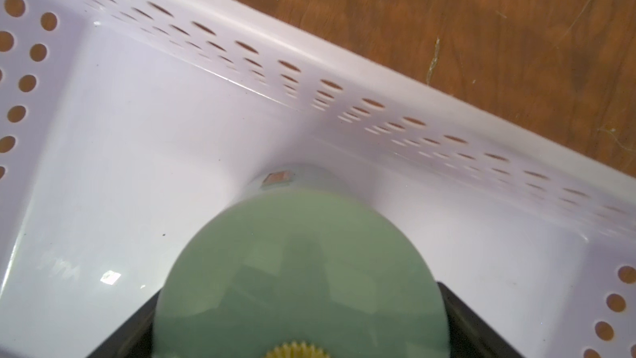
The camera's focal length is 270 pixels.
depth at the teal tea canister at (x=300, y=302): 6.4 cm
